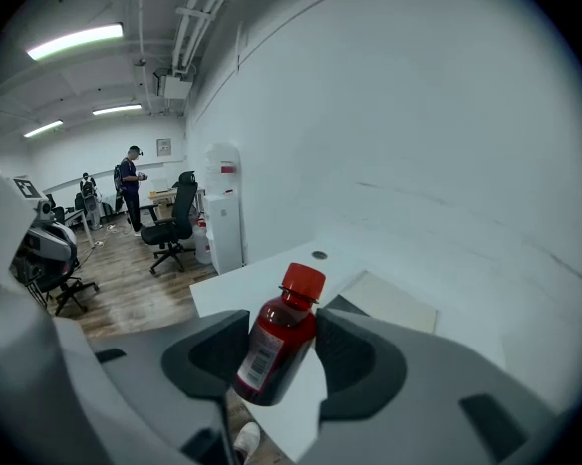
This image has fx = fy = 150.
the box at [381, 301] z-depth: 30.3cm.
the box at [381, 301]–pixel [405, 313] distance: 6.1cm.
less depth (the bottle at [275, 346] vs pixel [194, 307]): The bottle at [275, 346].
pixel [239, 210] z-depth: 132.4cm.
